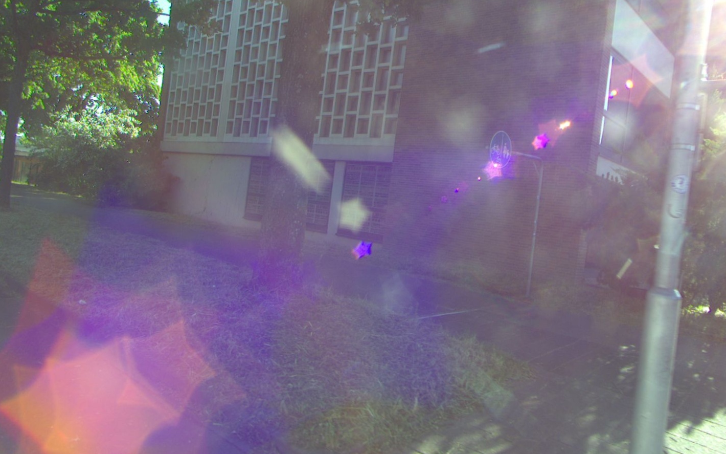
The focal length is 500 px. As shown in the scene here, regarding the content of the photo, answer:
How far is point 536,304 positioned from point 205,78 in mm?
18381

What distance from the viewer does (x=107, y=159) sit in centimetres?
2257

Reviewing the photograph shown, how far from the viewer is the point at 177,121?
23661 millimetres

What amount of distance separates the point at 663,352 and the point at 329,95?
42.4ft

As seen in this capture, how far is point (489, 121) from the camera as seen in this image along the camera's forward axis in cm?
1243

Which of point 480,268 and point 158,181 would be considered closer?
point 480,268

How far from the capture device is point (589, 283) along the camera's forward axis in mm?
10860

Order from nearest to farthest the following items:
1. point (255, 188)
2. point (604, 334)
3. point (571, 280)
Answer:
1. point (604, 334)
2. point (571, 280)
3. point (255, 188)

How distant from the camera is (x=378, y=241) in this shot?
49.0ft

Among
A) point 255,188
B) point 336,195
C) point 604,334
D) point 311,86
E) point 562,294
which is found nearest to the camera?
point 311,86

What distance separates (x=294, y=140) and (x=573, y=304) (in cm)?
590

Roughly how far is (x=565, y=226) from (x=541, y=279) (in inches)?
50.0

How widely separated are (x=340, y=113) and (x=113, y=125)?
1669cm

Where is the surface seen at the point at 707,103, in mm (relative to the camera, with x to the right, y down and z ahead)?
(1772, -612, 2432)

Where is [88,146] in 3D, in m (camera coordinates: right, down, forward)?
(-13.96, -3.98, 27.31)

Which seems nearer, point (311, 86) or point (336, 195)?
point (311, 86)

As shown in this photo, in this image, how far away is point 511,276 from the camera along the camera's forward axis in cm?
1111

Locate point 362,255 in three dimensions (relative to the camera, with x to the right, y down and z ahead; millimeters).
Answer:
(14, 711, 13105)

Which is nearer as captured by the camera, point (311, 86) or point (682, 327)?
point (682, 327)

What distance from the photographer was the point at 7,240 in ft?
31.1

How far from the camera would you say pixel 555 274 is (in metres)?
11.0

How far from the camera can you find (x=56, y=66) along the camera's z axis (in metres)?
24.7

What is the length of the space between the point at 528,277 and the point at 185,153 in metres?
17.1
